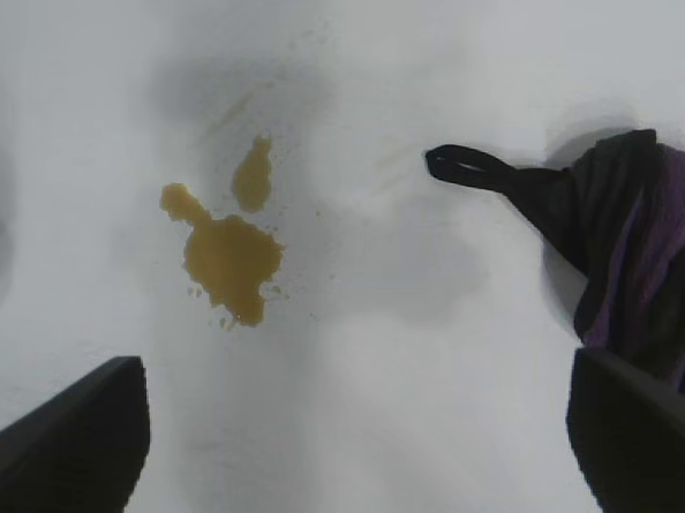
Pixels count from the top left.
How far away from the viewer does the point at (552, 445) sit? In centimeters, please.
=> around 26.8 cm
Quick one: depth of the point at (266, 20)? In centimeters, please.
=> around 31.6 cm
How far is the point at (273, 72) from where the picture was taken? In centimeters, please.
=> around 31.5 cm
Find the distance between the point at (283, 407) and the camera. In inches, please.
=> around 12.2 in
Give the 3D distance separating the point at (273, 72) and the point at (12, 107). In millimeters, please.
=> around 178 mm
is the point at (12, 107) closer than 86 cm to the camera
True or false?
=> true
